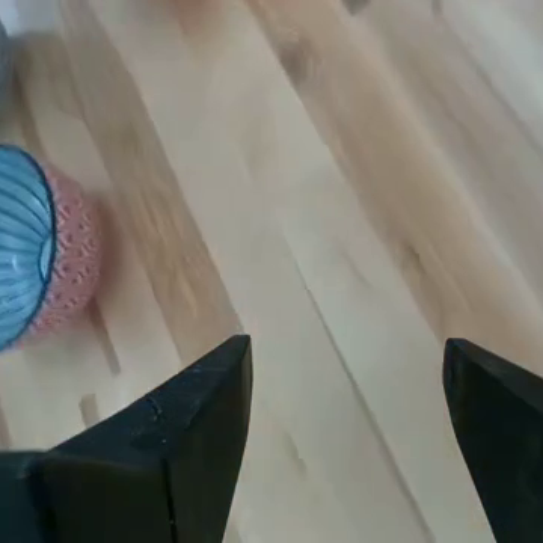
Measure the sideways offset of the bowl seen at x=15, y=236 from the jaws. [metres] Answer: Left by 0.199 m.
What forward advance puts the fingertips level with the bowl seen at x=15, y=236? [metres] Answer: Approx. 0.208 m.
